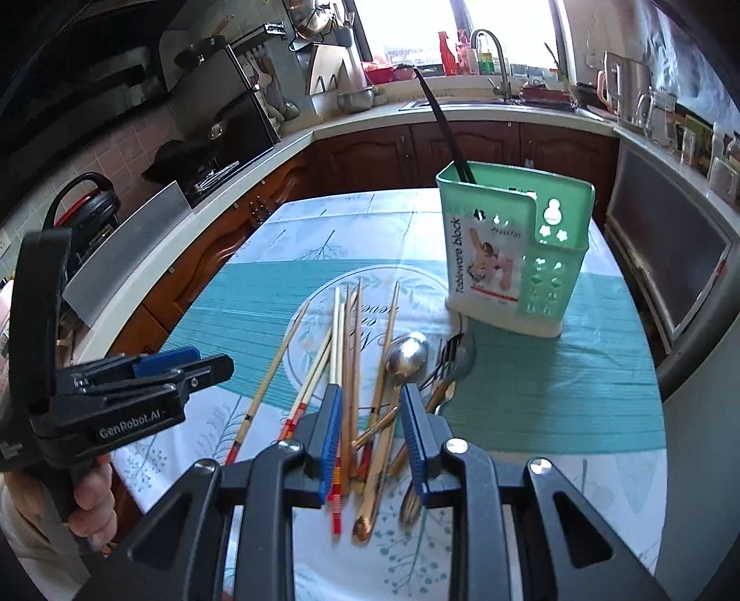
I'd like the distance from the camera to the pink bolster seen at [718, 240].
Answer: No pink bolster visible.
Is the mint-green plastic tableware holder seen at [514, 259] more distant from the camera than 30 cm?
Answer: No.
